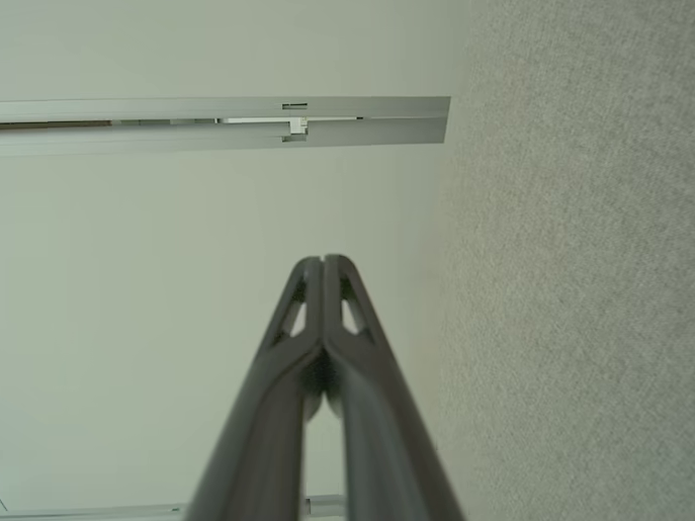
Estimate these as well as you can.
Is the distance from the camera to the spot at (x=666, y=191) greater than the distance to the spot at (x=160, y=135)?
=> no
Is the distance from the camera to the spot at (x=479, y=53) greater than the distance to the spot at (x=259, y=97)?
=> no
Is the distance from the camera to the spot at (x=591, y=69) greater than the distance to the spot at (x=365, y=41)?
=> no
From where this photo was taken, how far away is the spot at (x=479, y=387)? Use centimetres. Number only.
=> 31.0
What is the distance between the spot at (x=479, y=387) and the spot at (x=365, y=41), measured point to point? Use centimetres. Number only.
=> 51.9
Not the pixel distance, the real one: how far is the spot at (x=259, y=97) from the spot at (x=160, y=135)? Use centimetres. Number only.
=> 16.2
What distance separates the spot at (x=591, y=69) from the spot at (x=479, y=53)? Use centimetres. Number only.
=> 10.8
